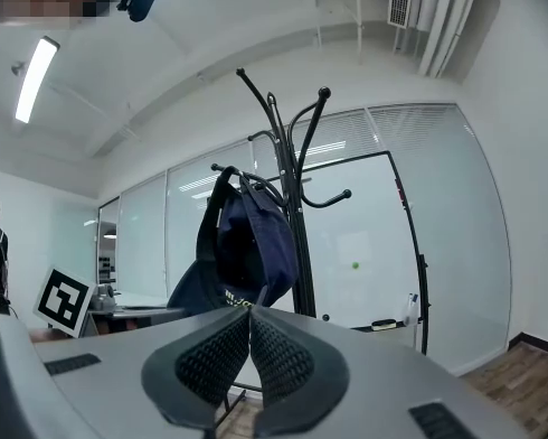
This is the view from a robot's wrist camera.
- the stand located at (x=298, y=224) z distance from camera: 36.3 cm
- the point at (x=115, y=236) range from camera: 205.7 cm
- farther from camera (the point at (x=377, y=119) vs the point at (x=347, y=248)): The point at (x=377, y=119)
